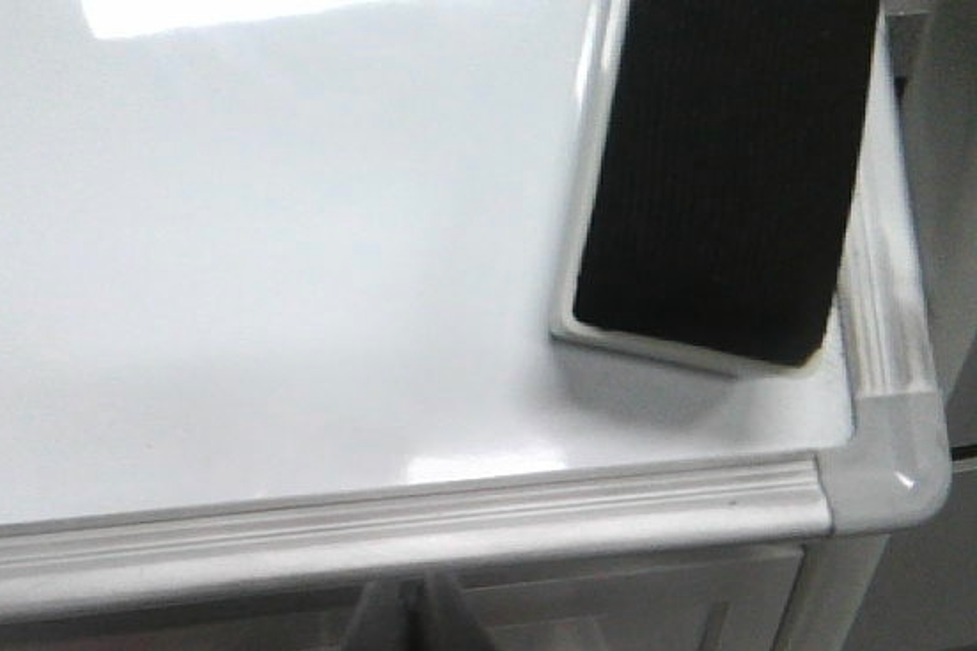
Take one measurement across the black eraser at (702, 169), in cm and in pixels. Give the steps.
Physical size ≈ 5.3 cm
Opposite edges: (585, 148), (854, 197)
Size in the image = √((854 − 585)² + (197 − 148)²) = 273 px
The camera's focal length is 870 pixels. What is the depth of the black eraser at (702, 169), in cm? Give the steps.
Depth = focal length × physical size / size in the image = 870 × 5.3 / 273 = 16.9 cm
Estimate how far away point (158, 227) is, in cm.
19.1
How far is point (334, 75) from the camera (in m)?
0.20
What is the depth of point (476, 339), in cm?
19.5
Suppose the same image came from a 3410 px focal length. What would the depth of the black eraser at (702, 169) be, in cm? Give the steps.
Depth = focal length × physical size / size in the image = 3410 × 5.3 / 273 = 66.2 cm
